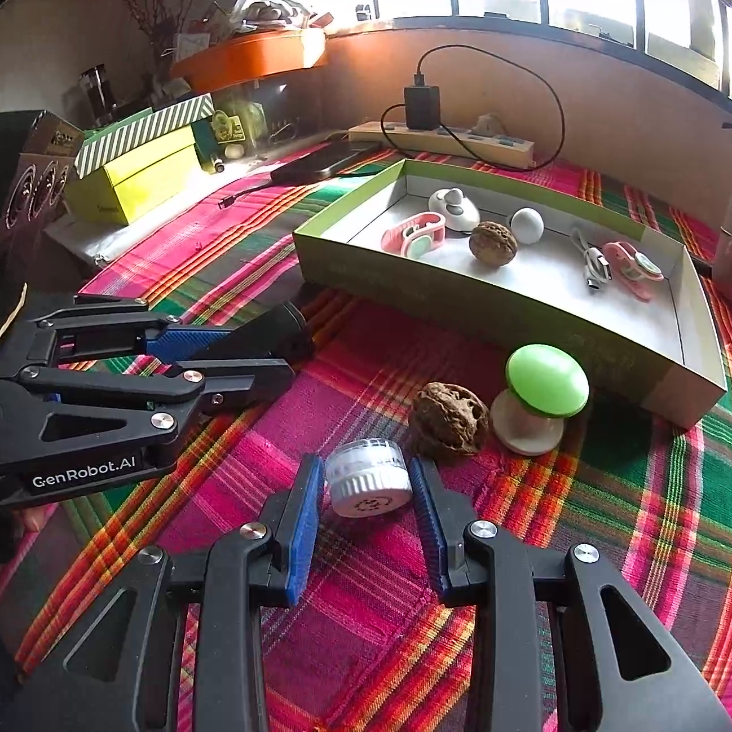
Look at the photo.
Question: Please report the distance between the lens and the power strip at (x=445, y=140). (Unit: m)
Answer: 0.356m

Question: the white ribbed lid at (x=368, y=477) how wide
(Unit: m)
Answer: 0.026m

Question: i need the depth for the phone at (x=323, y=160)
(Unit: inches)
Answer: 13.4in

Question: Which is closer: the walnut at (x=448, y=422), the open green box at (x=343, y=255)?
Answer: The walnut

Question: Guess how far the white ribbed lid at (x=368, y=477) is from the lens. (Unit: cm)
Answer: 10.3cm

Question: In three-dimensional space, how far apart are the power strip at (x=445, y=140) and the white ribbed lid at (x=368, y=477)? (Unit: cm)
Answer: 42.9cm

